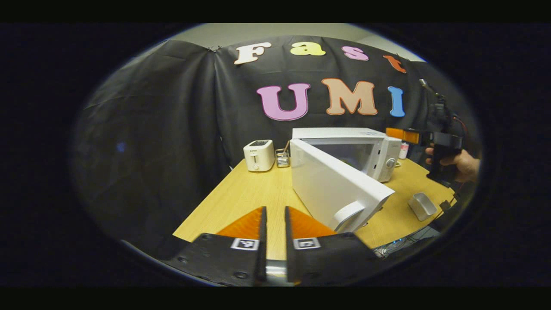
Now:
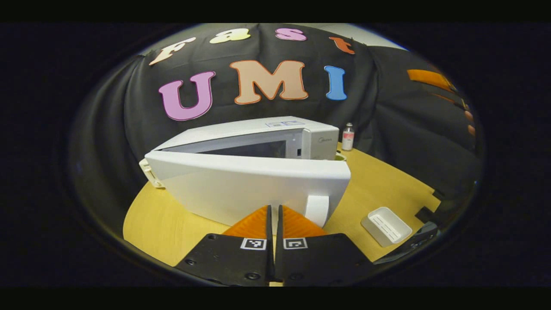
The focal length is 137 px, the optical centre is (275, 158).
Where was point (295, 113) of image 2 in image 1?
[368, 125]
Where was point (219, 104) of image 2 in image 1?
[312, 112]
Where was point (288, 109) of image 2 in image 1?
[362, 121]
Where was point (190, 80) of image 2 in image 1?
[288, 88]
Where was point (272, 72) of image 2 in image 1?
[352, 91]
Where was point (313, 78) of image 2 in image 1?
[380, 97]
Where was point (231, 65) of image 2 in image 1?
[323, 81]
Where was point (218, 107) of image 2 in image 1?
[311, 114]
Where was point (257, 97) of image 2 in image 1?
[342, 110]
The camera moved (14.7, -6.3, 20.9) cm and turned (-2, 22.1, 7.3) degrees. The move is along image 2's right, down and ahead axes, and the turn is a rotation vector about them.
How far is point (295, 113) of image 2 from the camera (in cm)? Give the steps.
In image 1: (368, 125)
Lens distortion: too large to triangulate
Estimated depth ≈ 66.9 cm
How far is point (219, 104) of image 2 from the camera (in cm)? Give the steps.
In image 1: (312, 112)
Lens distortion: too large to triangulate
Estimated depth ≈ 56.7 cm
